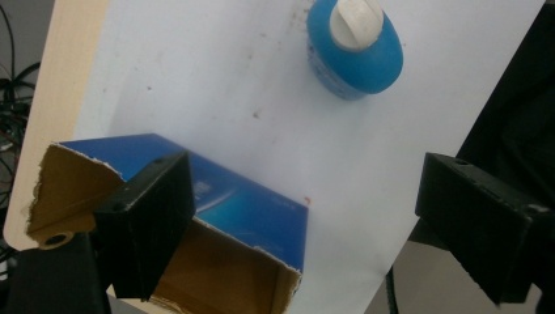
3D distance between the spot at <385, 192> and the spot at <511, 43> ... 229 millimeters
depth at the spot at <356, 285> ... 412 millimeters
the spot at <470, 148>-the spot at <385, 192> closer to camera ... the spot at <385, 192>
spatial distance the spot at <343, 292> to the spot at <356, 285> ... 22 millimeters
distance camera to the spot at <440, 300> ... 1094 millimeters
the spot at <343, 292> or the spot at <511, 43> in front ... the spot at <511, 43>
